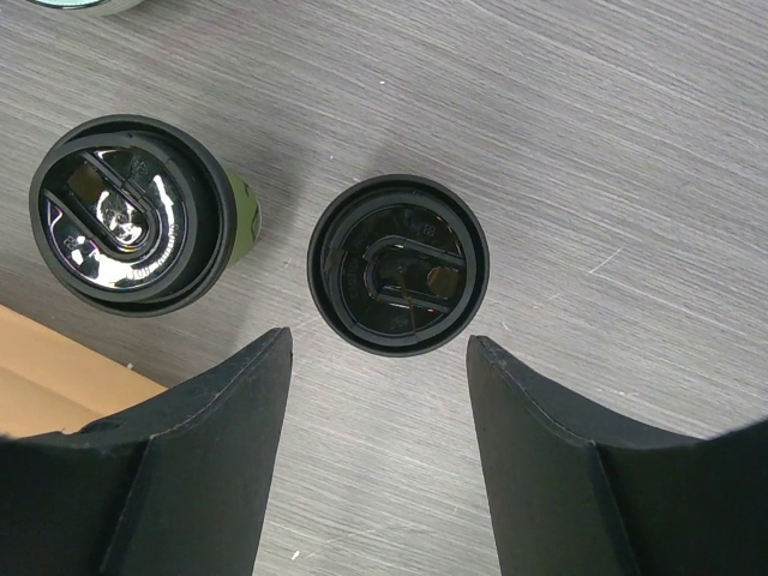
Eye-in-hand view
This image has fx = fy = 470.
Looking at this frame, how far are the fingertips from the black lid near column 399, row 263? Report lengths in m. 0.080
